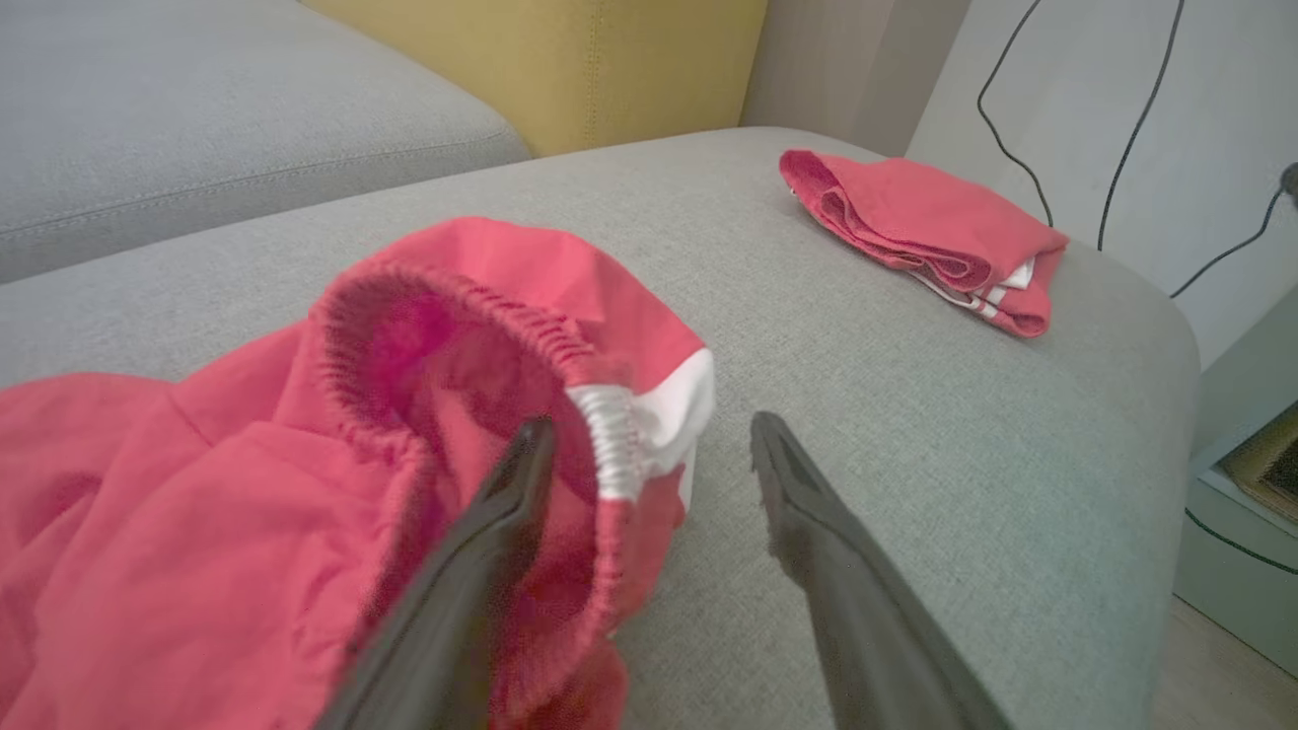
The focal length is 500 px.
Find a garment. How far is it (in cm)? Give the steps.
Pixel: (926, 221)
Endpoints: (801, 150), (1048, 290)
Span in pixels = √((1048 − 801)² + (290 − 150)²) = 284 px
Actual span ≈ 18.3 cm
Depth = focal length × actual span ÷ span in pixels = 500 × 18.3 ÷ 284 = 32.2 cm
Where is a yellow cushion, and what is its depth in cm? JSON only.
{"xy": [601, 72], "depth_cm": 55.1}
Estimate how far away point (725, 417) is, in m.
0.20
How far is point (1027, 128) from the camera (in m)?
0.73
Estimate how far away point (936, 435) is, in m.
0.22
